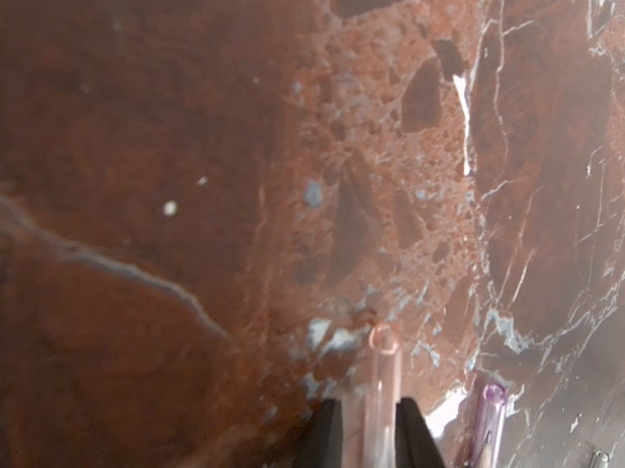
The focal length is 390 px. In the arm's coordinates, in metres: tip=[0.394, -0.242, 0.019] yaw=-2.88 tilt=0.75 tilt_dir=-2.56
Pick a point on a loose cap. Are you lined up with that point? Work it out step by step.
Loose cap: at (383, 369)
Going straight down, the gripper lands at: (349, 402)
Error right in the picture: about 0.010 m
Error up in the picture: about 0.007 m
Picture right, in the arm's axes = (cos(yaw), sin(yaw)) = (cos(-2.88), sin(-2.88)) = (-0.966, -0.259)
Picture up, in the arm's axes = (-sin(yaw), cos(yaw)) = (0.259, -0.966)
Move = error right * picture right + error up * picture up = 0.010 * (-0.966, -0.259) + 0.007 * (0.259, -0.966) = (-0.008, -0.009) m
Goal = tip + move = (0.394, -0.242) + (-0.008, -0.009) = (0.386, -0.251) m
Length of the move = sqrt((-0.008)^2 + (-0.009)^2) = 0.012 m
Lined up (within 0.02 m)? 0.012 < 0.02, so yes
